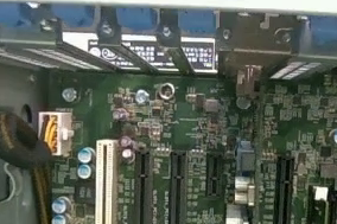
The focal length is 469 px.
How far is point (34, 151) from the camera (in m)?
0.221
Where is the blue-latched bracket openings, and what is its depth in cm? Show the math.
Pixel: (143, 25)
Endpoints: (119, 21), (157, 21)
Apparent span = 157 - 119 = 38 px
Real span: about 1.2 cm
Distance = focal length * real span / apparent span = 469 * 1.2 / 38 = 14.8 cm
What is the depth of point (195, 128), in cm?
27.1
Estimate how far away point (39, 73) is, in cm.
26.3
